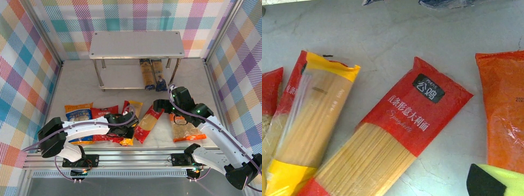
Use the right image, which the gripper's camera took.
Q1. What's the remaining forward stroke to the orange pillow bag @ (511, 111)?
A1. 118 mm

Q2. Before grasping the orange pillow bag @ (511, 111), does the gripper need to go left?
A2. no

